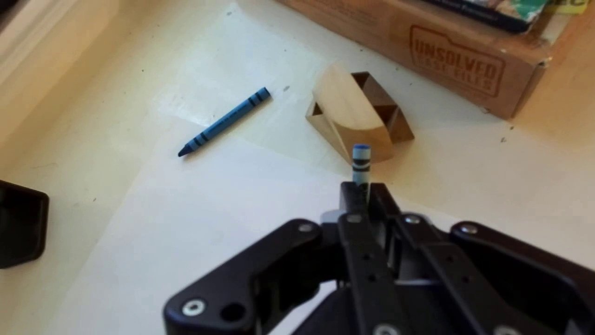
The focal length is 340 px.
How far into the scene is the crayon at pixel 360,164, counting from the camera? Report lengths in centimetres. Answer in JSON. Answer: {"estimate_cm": 15.5}
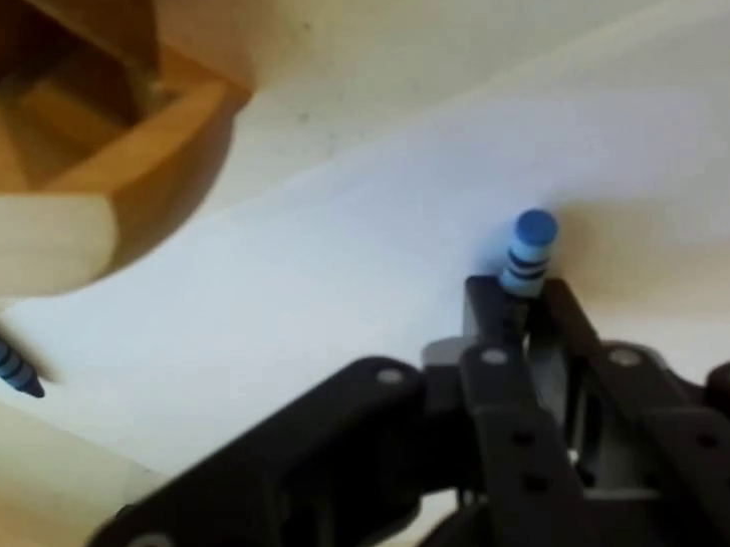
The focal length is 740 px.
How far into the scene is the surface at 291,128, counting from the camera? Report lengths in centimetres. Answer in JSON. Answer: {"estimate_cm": 13.7}
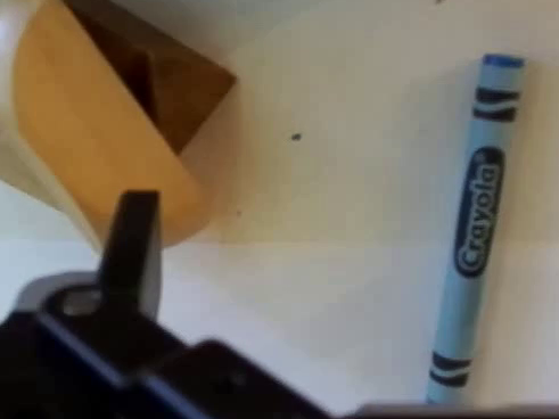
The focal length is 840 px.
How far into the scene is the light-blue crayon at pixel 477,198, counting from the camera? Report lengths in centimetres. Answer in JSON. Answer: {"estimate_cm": 18.2}
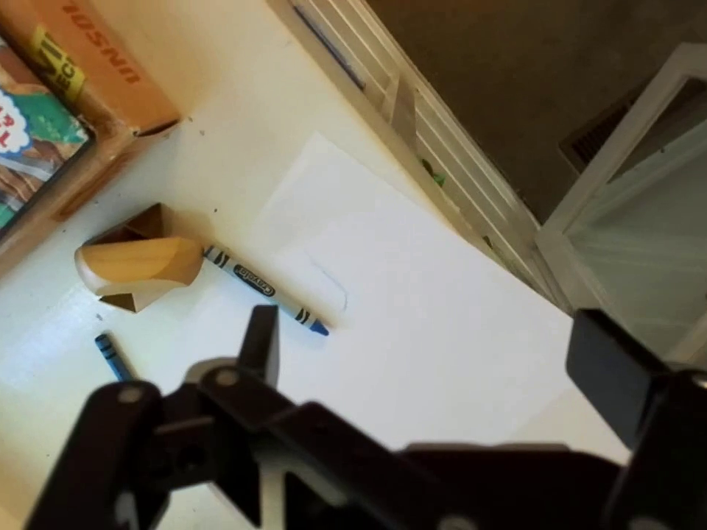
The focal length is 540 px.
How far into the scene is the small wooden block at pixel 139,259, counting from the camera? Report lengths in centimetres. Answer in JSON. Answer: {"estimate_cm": 29.2}
